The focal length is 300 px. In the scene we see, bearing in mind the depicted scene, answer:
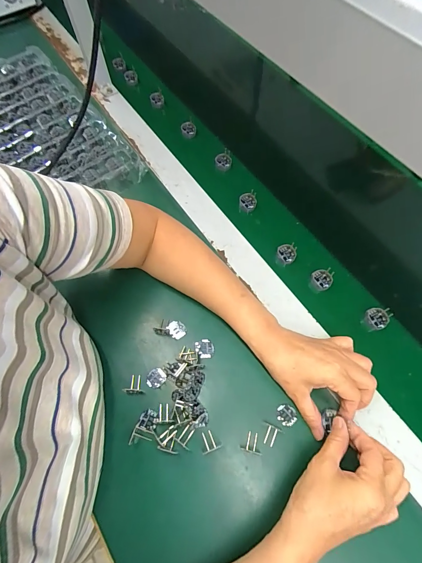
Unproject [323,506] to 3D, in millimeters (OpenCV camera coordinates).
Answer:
(100, 200, 271)

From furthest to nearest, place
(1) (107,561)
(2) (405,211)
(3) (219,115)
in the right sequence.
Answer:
1. (3) (219,115)
2. (2) (405,211)
3. (1) (107,561)

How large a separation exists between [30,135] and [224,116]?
3.284 feet

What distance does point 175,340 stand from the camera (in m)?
0.405

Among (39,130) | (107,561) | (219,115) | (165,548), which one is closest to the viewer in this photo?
(165,548)

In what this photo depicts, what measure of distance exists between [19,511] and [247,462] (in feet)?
0.714

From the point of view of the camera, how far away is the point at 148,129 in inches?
22.27

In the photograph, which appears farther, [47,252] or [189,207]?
[189,207]

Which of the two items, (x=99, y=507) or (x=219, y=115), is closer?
(x=99, y=507)

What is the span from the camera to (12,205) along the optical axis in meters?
0.245

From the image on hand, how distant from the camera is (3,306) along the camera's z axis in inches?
9.94

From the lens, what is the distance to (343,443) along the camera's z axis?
316 mm

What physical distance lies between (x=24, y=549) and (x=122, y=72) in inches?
30.34

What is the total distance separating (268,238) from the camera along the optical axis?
470 mm

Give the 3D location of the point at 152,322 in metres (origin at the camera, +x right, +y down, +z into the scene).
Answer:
(-0.079, 0.056, 0.414)

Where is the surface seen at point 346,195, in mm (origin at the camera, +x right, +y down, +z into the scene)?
(385, -243, 862)

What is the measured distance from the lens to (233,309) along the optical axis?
1.195ft

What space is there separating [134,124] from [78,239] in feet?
1.191

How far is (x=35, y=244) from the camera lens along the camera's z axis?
0.272 meters

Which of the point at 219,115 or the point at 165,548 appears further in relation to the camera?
the point at 219,115

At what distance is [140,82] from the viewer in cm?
64.2

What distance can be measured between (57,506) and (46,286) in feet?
0.654

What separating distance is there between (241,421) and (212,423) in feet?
0.114
